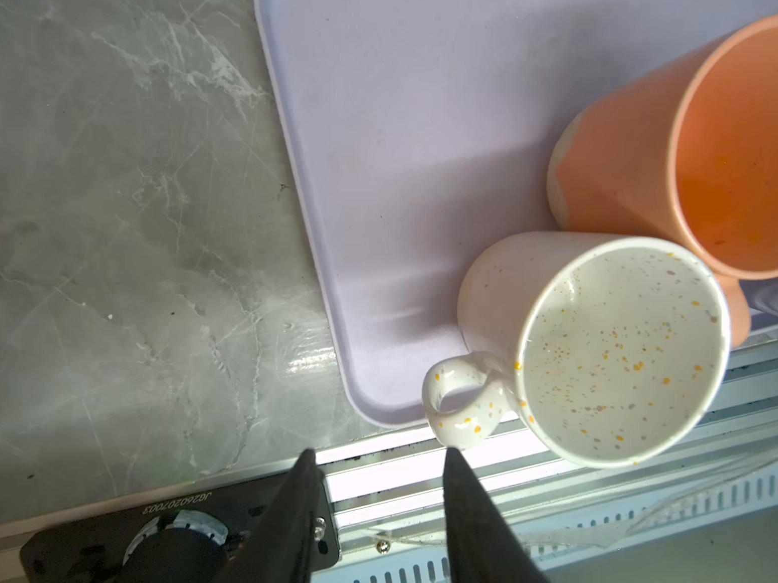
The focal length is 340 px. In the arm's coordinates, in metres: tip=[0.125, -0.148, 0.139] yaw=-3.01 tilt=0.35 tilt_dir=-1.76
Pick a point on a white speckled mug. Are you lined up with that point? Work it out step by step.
White speckled mug: at (595, 324)
Going straight down, the gripper lands at: (361, 331)
Error right in the picture ≈ 0.138 m
Error up in the picture ≈ 0.009 m
Picture right, in the arm's axes = (cos(yaw), sin(yaw)) = (cos(-3.01), sin(-3.01)) = (-0.991, -0.131)
Picture up, in the arm's axes = (-sin(yaw), cos(yaw)) = (0.131, -0.991)
Move = error right × picture right + error up × picture up = 0.138 × (-0.991, -0.131) + 0.009 × (0.131, -0.991) = (-0.136, -0.027) m
New position = tip + move = (0.125, -0.148) + (-0.136, -0.027) = (-0.011, -0.175) m
Distance to move = √((-0.136)² + (-0.027)²) = 0.139 m
Lined up (within 0.02 m)? 0.139 ≥ 0.02, so no
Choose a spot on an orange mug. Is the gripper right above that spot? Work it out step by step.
Orange mug: at (722, 157)
Going straight down, the gripper lands at: (361, 331)
Error right in the picture ≈ 0.187 m
Error up in the picture ≈ 0.097 m
Picture right, in the arm's axes = (cos(yaw), sin(yaw)) = (cos(-3.01), sin(-3.01)) = (-0.991, -0.131)
Picture up, in the arm's axes = (-sin(yaw), cos(yaw)) = (0.131, -0.991)
Move = error right × picture right + error up × picture up = 0.187 × (-0.991, -0.131) + 0.097 × (0.131, -0.991) = (-0.173, -0.121) m
New position = tip + move = (0.125, -0.148) + (-0.173, -0.121) = (-0.048, -0.269) m
Distance to move = √((-0.173)² + (-0.121)²) = 0.211 m
Lined up (within 0.02 m)? 0.211 ≥ 0.02, so no
